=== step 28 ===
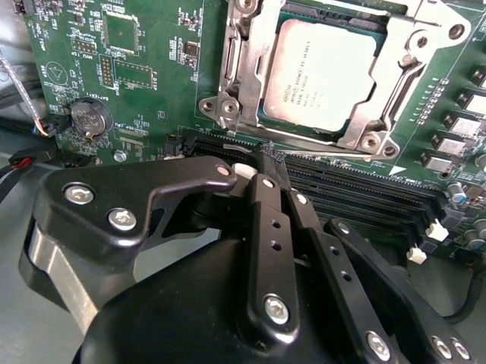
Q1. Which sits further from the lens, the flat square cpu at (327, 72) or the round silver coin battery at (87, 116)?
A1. Of the round silver coin battery at (87, 116) and the flat square cpu at (327, 72), the one sitting further away is the round silver coin battery.

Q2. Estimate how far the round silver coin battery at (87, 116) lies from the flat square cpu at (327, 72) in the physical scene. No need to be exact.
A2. The Euclidean distance from the flat square cpu at (327, 72) to the round silver coin battery at (87, 116) measures 13 centimetres.

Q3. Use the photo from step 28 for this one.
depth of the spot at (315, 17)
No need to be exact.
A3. The spot at (315, 17) is at a depth of 12 centimetres.

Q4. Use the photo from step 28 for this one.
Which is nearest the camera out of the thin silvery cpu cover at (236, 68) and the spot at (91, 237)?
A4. Measured from the camera, the closer of the thin silvery cpu cover at (236, 68) and the spot at (91, 237) is the spot at (91, 237).

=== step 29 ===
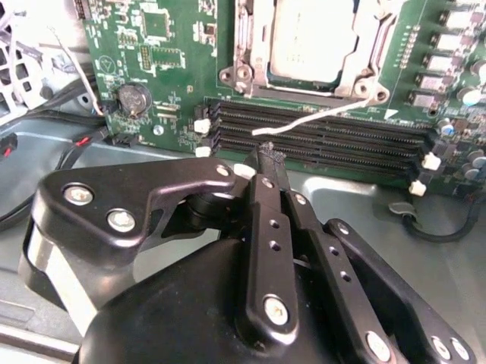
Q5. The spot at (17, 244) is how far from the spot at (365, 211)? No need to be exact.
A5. The spot at (365, 211) and the spot at (17, 244) are 21 centimetres apart.

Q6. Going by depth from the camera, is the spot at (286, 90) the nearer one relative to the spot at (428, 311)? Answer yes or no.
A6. No

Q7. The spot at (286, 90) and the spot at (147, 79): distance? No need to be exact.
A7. In the real scene, the spot at (286, 90) and the spot at (147, 79) are separated by 10 centimetres, point to point.

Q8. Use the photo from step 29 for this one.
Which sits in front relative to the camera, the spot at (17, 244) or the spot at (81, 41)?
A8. Between the spot at (81, 41) and the spot at (17, 244), the nearer to the camera turns out to be the spot at (17, 244).

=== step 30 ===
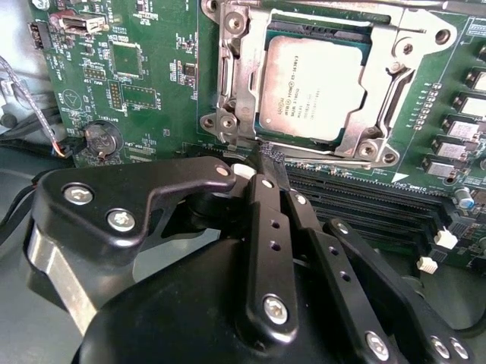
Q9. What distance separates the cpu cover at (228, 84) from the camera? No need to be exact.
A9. Measured from the camera, the cpu cover at (228, 84) is 14 centimetres away.

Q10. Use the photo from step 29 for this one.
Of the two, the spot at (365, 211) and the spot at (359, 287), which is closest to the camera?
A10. Weighing the spot at (365, 211) against the spot at (359, 287) for camera distance, the nearer is the spot at (359, 287).

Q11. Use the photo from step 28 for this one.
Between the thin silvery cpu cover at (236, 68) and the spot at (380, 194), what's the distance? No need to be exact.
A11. As the crow flies, the thin silvery cpu cover at (236, 68) to the spot at (380, 194) is 10 centimetres.

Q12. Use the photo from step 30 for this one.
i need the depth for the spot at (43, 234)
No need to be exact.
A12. The depth of the spot at (43, 234) is 7 centimetres.

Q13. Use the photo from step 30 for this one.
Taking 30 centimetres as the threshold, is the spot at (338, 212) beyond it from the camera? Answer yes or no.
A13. No

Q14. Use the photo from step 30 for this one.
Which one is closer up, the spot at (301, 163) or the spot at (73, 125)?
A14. Of the spot at (301, 163) and the spot at (73, 125), the shallower in depth is the spot at (301, 163).

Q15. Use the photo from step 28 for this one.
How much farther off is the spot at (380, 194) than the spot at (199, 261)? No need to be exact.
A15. The spot at (380, 194) sits deeper in the scene than the spot at (199, 261), by 9 centimetres.

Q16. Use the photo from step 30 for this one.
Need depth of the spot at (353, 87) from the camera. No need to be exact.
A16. The camera is separated from the spot at (353, 87) by 13 centimetres.

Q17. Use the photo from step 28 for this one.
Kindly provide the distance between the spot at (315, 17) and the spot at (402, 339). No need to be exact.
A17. The distance separating the spot at (315, 17) and the spot at (402, 339) is roughly 12 centimetres.

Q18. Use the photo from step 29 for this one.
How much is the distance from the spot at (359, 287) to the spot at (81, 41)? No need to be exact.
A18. The real-world distance between the spot at (359, 287) and the spot at (81, 41) is approximately 24 centimetres.

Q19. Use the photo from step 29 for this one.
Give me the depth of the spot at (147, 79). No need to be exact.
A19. Measured from the camera, the spot at (147, 79) is 20 centimetres away.

